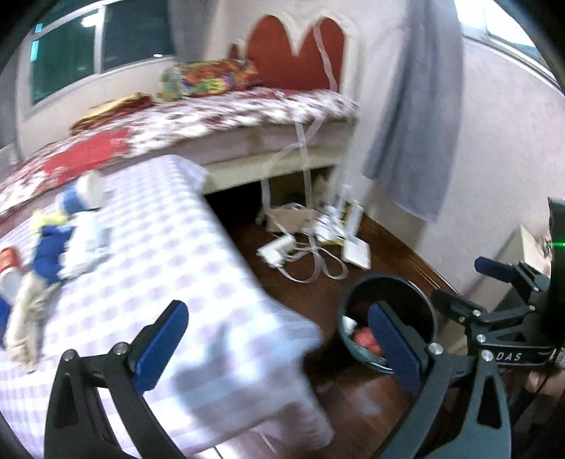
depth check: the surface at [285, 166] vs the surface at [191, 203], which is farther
the surface at [285, 166]
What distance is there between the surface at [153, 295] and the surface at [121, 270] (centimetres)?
about 6.1 centimeters
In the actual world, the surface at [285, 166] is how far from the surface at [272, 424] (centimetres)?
about 74.1 centimeters
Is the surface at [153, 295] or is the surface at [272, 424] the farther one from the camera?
the surface at [153, 295]
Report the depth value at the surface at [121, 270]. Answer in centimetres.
about 19.2 centimeters
